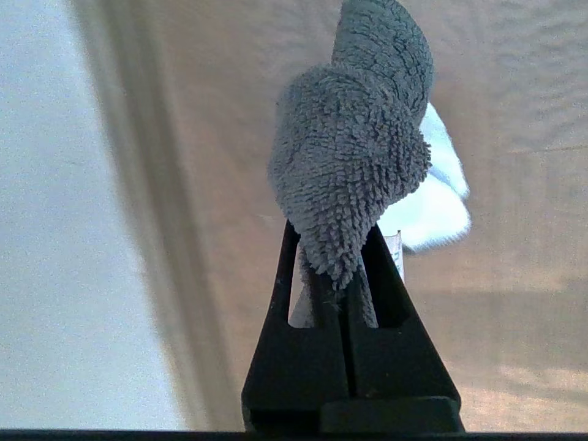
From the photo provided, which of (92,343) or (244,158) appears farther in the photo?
(244,158)

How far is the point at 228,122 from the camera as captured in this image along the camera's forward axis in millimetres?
301

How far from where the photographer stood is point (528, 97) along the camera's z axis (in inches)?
10.10

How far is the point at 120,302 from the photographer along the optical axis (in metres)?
0.266

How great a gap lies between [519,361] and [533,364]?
1.1 cm

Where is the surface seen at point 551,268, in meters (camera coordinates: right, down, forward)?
(0.188, 0.035, 0.290)

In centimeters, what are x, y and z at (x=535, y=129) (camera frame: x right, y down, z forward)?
(15.8, -6.0, 26.2)

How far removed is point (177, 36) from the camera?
0.946 ft

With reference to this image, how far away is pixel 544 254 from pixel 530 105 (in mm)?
107

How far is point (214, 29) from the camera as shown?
11.09 inches

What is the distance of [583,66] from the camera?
0.803 ft

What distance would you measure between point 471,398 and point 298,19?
0.332 metres

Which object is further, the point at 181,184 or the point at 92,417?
the point at 181,184

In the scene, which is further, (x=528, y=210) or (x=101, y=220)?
(x=528, y=210)

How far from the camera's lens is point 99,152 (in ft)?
0.822

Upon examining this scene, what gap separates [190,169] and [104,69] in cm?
9.4

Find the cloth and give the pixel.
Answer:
[349,152]

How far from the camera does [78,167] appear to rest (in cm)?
23.5
